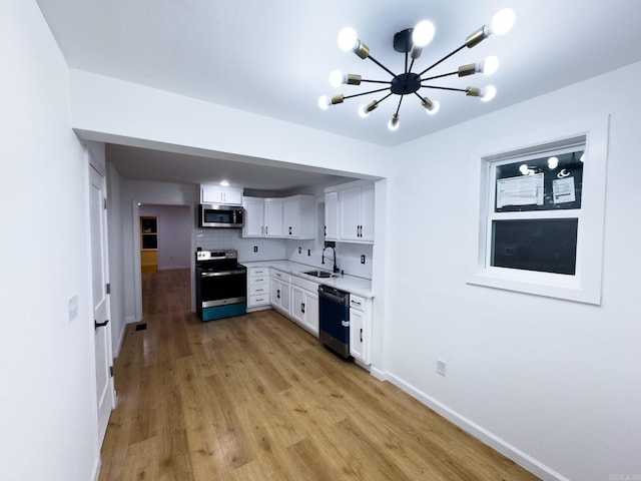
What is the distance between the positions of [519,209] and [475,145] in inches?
23.3

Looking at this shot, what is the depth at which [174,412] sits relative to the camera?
2.31m

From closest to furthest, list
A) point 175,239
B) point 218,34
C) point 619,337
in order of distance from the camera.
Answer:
1. point 218,34
2. point 619,337
3. point 175,239

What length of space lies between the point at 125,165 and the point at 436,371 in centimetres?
436

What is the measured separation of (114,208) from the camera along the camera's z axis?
11.7 ft

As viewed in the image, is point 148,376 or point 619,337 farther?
point 148,376

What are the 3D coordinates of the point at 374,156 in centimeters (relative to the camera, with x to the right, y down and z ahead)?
(54, -85, 268)

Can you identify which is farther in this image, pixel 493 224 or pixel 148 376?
pixel 148 376

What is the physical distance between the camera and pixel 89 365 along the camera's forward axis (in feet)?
5.49

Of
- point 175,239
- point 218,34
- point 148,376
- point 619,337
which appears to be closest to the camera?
point 218,34

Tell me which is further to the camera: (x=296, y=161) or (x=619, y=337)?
(x=296, y=161)

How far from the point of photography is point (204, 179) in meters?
4.45

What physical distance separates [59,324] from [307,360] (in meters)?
2.54

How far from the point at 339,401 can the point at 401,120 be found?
254 cm

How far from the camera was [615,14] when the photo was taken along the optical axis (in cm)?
107

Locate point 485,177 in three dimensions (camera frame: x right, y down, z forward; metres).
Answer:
(1.31, -0.50, 2.09)

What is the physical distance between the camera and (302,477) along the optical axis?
5.65ft

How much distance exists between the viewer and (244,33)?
1177 millimetres

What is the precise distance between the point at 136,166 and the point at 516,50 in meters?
4.09

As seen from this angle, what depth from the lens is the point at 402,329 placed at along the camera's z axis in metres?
2.71

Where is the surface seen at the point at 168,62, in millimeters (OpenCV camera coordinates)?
(-798, -935, 1390)

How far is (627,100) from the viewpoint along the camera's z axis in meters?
1.42

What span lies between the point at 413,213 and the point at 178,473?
2701 mm
